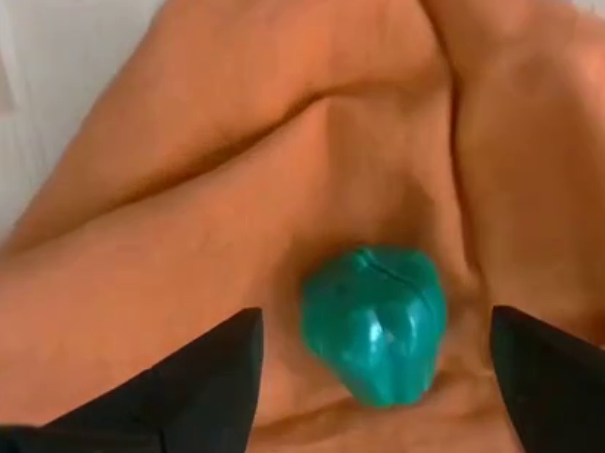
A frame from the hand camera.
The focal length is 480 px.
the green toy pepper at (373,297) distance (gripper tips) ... 37 mm
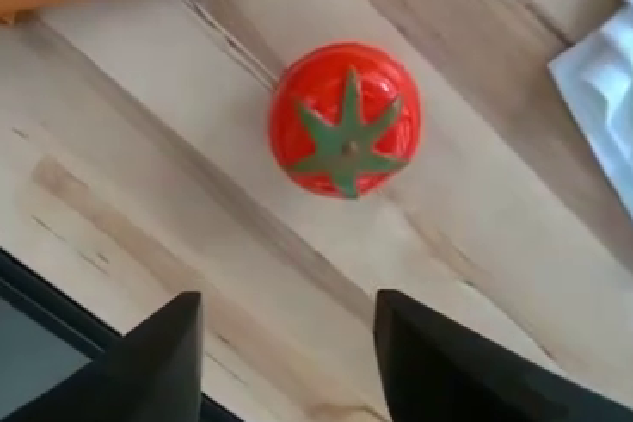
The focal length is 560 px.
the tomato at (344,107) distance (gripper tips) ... 90 mm
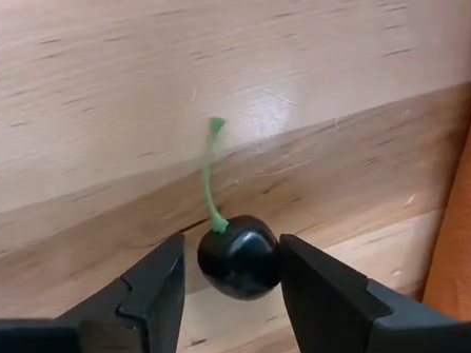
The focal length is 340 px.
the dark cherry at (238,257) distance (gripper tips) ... 8 mm
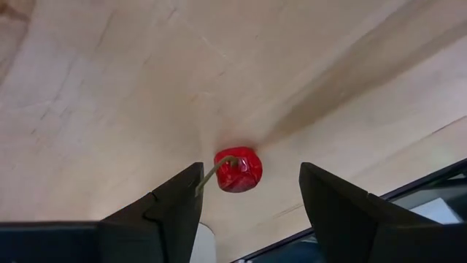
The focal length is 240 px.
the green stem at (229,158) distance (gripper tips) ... 16 mm
